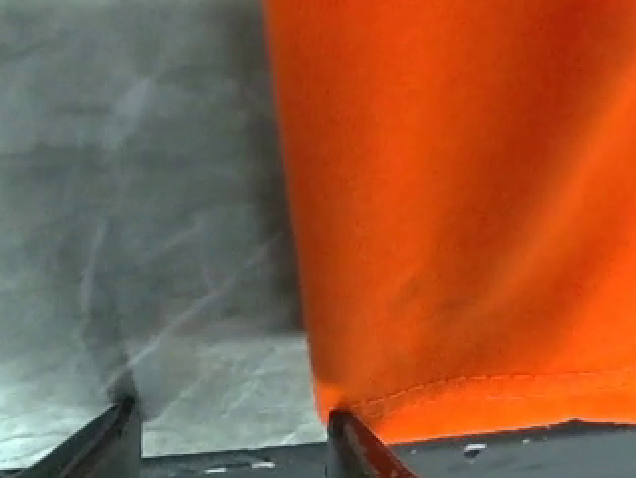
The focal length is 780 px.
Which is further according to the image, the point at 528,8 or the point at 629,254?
the point at 629,254

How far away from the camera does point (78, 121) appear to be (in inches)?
3.50

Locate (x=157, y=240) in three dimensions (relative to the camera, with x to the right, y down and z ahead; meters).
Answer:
(-0.022, 0.000, 0.108)

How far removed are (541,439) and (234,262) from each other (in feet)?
0.366

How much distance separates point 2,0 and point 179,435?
4.07 inches

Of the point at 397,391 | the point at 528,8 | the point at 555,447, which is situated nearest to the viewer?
the point at 528,8

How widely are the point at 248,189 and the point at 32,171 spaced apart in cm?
2.7

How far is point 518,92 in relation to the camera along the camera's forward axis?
0.093 metres

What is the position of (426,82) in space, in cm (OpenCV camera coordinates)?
(1.2, -1.7, 9.1)

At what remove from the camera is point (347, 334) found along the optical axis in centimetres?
12.5

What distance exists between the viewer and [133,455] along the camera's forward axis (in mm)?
135

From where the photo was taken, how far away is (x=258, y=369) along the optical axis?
0.142 m

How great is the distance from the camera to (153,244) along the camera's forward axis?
10.9 cm

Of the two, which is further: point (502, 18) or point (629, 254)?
point (629, 254)

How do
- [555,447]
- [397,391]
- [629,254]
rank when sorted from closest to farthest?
[629,254], [397,391], [555,447]

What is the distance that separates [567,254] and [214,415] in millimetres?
75

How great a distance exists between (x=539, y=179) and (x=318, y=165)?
0.030m

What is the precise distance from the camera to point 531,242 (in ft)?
0.373

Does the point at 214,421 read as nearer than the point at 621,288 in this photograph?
No

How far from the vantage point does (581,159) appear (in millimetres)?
102

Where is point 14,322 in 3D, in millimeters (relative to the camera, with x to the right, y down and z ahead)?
(-47, 13, 116)

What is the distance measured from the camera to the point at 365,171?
0.325ft

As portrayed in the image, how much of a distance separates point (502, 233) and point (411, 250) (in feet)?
0.042
